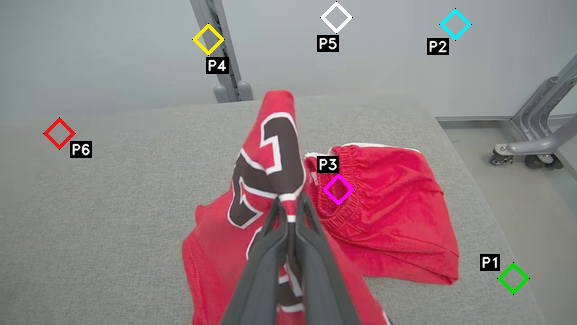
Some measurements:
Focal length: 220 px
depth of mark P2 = 49.9 cm.
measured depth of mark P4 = 53.7 cm.
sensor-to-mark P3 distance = 24.8 cm.
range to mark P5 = 50.2 cm.
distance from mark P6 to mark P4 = 36.4 cm.
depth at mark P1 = 22.0 cm.
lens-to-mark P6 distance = 39.5 cm.
